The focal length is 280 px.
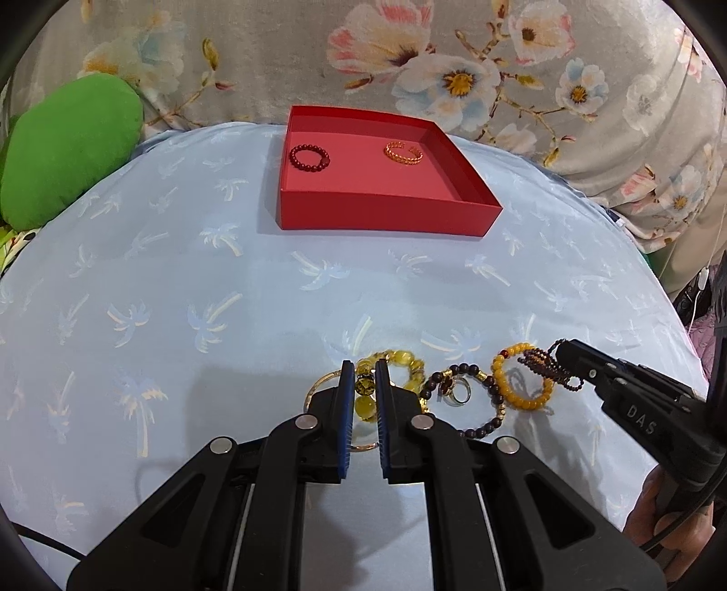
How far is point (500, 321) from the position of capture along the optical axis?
9.11 inches

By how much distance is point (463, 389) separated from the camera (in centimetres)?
18.4

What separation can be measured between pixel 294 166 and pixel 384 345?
0.262 meters

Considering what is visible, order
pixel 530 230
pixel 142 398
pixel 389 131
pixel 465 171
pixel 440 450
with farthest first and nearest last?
pixel 389 131 → pixel 530 230 → pixel 465 171 → pixel 142 398 → pixel 440 450

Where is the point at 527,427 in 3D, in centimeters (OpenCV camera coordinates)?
(12.4, 10.0, 16.8)

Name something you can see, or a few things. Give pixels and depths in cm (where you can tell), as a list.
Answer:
- blue cloth (181, 296): 18.7 cm
- yellow bead bracelet (363, 387)

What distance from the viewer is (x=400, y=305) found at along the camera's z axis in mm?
222

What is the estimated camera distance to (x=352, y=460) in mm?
143

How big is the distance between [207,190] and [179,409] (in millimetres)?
250

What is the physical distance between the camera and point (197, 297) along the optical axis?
0.190m

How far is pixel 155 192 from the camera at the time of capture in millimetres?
263

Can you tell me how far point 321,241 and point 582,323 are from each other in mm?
309

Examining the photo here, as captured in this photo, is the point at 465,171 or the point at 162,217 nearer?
the point at 162,217

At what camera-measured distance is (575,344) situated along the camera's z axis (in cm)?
14.6

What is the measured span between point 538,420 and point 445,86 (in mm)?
569

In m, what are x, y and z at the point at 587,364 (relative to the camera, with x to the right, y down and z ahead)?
(0.140, 0.043, 0.130)

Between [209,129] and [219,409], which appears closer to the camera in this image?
[219,409]

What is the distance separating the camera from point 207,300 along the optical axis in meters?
0.190
